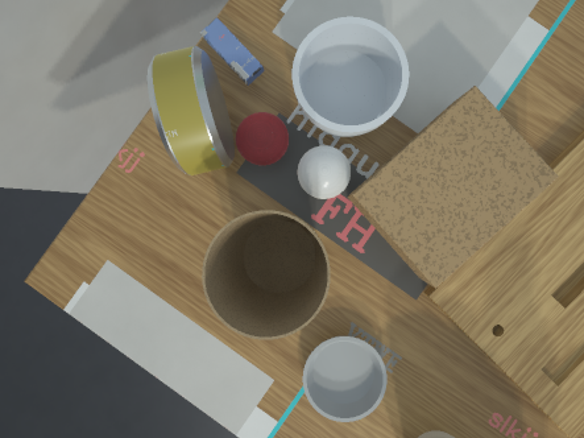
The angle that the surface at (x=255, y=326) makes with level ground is 89°.
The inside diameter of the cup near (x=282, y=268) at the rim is 6.9 cm.
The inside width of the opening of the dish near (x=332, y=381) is 5.7 cm.
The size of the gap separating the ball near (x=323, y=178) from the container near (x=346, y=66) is 0.9 cm.
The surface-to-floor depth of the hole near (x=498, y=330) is 1.1 cm.
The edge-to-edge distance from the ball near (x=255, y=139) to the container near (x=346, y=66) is 1.7 cm.
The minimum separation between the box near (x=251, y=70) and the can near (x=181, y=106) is 1.4 cm.
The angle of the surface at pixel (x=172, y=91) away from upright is 84°.
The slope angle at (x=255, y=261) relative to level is 0°.
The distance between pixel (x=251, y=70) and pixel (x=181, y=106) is 8.9 cm.
